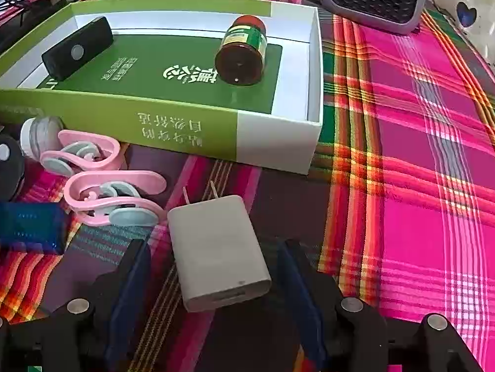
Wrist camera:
<question>Any idea how wide the brown bottle is? Report lengths in centimetres. Number only.</question>
<answer>2.8</answer>
<question>How far does the camera sit from the brown bottle? Report lengths in centimetres. Number only.</question>
<answer>18.0</answer>
